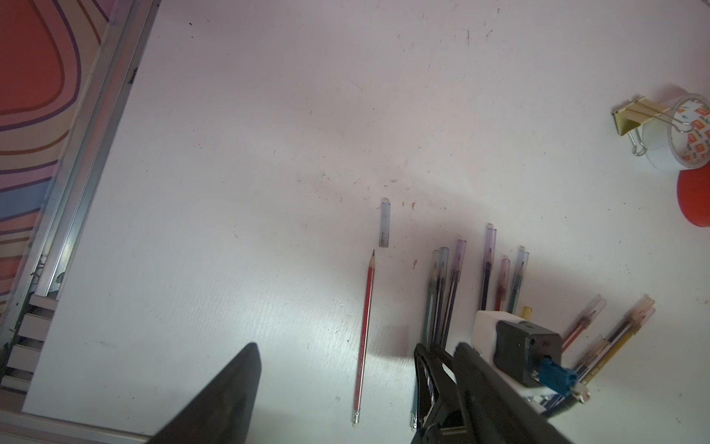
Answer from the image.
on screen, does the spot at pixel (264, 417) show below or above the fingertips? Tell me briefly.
In the photo, the spot at pixel (264, 417) is below the fingertips.

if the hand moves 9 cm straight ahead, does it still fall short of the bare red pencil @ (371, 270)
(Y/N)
Y

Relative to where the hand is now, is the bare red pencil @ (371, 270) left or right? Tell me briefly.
right

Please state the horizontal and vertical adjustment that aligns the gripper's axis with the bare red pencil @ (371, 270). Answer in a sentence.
The gripper should go 1.6 cm to the right and 8.6 cm down.

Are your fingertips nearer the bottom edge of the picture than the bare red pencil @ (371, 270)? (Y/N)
Y.

